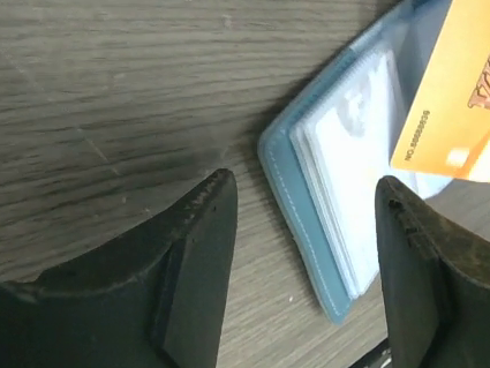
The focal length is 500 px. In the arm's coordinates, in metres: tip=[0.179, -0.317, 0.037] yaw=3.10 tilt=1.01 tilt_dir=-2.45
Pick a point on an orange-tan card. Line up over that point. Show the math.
Orange-tan card: at (473, 113)
Spot straight below the gripper: (267, 173)
Gap right in the picture: about 0.086 m
Gap up in the picture: about 0.008 m
Picture right, in the arm's axes = (cos(yaw), sin(yaw)) = (cos(3.10), sin(3.10)) = (-0.999, 0.042)
Picture up, in the arm's axes = (-sin(yaw), cos(yaw)) = (-0.042, -0.999)
Move = gap right * picture right + gap up * picture up = 0.086 * (-0.999, 0.042) + 0.008 * (-0.042, -0.999) = (-0.086, -0.004) m
New position = tip + move = (0.179, -0.317) + (-0.086, -0.004) = (0.093, -0.321) m
Length of the move = sqrt((-0.086)^2 + (-0.004)^2) = 0.086 m
Already lined up (within 0.02 m)? 0.086 >= 0.02, so no
